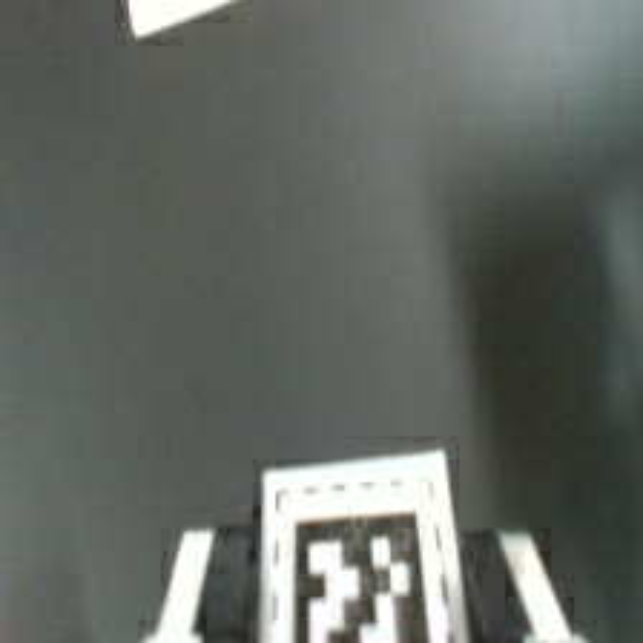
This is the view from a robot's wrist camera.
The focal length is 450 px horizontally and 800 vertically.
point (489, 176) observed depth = 0.154 metres
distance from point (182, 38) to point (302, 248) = 0.055 metres
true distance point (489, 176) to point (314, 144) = 0.059 metres
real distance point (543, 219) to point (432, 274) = 0.040 metres
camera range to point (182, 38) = 0.148 metres
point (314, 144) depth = 0.150 metres
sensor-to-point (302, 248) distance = 0.149 metres
